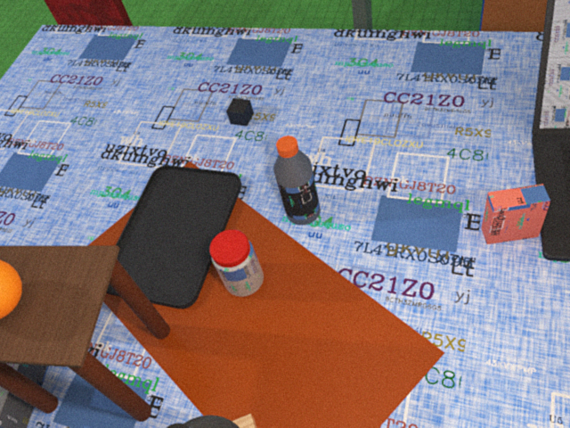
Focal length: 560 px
Let me check the distance from the block at <240, 111> to the box at <515, 213>. [centimeters] Answer in JSON.
Answer:
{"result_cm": 50.3}
Let me check the distance from the jar at <236, 262> to the bottle at <296, 182>. [centimeters] Answer in JSON.
Answer:
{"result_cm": 14.7}
Let me check the distance from point <93, 370> to point <145, 276>. [centimeters] Answer in JSON.
Answer:
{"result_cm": 28.2}
Let me check the distance from point <483, 54> to point <514, 191>. [centimeters] Answer in JSON.
Answer:
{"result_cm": 39.2}
